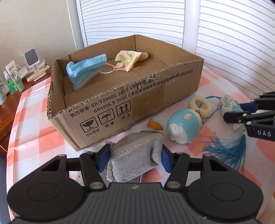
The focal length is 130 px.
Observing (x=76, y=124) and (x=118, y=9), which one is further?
(x=118, y=9)

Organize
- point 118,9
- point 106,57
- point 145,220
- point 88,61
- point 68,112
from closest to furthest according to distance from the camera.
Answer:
point 145,220 → point 68,112 → point 88,61 → point 106,57 → point 118,9

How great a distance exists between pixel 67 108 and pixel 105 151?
0.06 m

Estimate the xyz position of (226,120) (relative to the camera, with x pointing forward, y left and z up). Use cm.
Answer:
(18.5, -15.0, -1.3)

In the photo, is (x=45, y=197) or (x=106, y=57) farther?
(x=106, y=57)

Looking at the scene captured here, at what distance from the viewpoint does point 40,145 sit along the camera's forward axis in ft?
0.59

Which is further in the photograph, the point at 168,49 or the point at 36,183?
the point at 168,49

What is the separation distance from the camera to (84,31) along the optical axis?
0.75 meters

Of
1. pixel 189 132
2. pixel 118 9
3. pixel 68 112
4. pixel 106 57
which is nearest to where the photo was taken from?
pixel 68 112

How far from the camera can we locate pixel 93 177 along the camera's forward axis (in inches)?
2.57

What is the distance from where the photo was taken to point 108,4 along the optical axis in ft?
1.65

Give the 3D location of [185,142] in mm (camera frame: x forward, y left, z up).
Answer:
(159, -63, -39)

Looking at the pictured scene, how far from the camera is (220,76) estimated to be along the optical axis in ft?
0.98

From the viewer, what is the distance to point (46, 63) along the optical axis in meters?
0.70

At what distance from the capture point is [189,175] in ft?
0.46

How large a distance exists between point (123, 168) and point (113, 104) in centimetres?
7.4

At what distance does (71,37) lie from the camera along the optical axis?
748mm

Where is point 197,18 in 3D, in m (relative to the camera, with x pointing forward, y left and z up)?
(0.309, -0.194, 0.299)

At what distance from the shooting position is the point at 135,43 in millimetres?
372

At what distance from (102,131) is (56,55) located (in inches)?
34.56

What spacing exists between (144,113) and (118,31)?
594 millimetres

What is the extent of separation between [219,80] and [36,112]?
454 millimetres

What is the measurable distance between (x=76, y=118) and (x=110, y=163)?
0.06 meters
